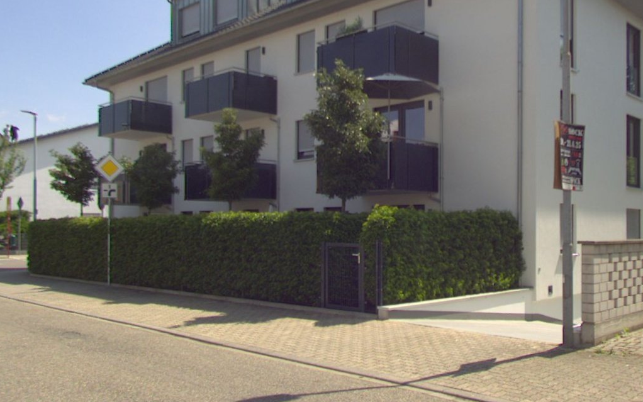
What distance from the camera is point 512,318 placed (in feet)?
41.5

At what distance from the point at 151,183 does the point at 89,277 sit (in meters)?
3.41

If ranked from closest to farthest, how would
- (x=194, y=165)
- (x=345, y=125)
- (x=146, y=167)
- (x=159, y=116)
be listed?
(x=345, y=125) → (x=146, y=167) → (x=194, y=165) → (x=159, y=116)

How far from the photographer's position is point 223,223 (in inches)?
561

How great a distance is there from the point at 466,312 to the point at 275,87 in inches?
452

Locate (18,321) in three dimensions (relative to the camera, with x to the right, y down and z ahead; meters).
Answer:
(-4.93, 1.94, 10.78)

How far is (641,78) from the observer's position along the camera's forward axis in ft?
62.4

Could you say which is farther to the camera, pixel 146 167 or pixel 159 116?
pixel 159 116

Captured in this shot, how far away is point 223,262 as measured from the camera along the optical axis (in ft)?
46.9

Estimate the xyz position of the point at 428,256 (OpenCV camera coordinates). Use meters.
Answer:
(2.04, 1.02, 11.78)

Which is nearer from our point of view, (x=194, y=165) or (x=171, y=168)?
(x=171, y=168)

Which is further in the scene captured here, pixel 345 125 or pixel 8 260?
pixel 8 260

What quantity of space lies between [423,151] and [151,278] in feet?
25.2

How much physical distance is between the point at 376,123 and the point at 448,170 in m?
3.79

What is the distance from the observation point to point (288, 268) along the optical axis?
1267cm

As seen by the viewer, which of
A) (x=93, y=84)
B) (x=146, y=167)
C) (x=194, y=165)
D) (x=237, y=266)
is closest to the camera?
(x=237, y=266)

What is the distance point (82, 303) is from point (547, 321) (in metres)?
9.79

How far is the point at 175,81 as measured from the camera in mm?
26071

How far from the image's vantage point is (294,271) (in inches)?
494

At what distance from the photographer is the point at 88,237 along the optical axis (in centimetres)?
1954

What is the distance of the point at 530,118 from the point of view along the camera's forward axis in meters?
14.3

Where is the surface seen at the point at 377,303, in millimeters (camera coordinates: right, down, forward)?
(978, 1708, 10702)

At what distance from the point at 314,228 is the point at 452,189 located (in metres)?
5.16
